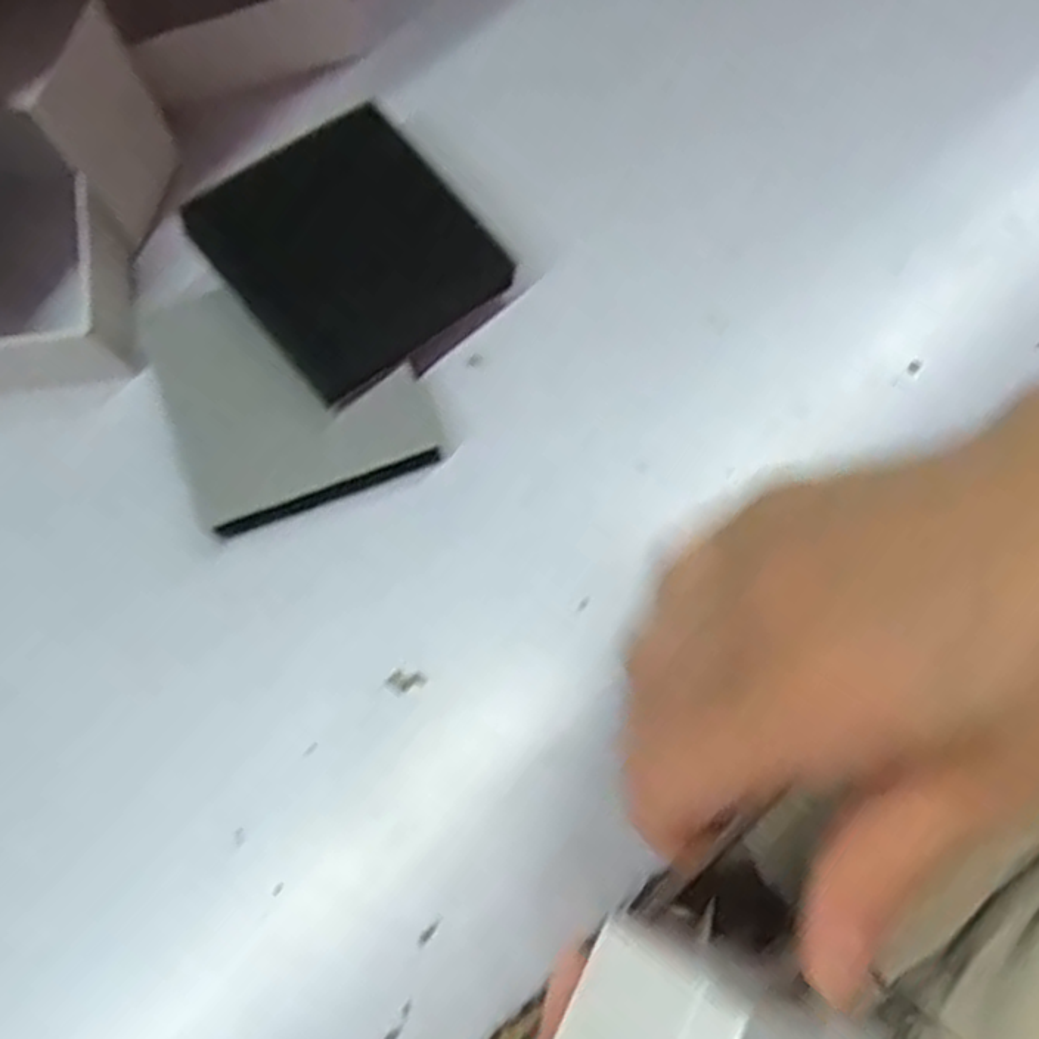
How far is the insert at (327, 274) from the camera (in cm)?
28.5
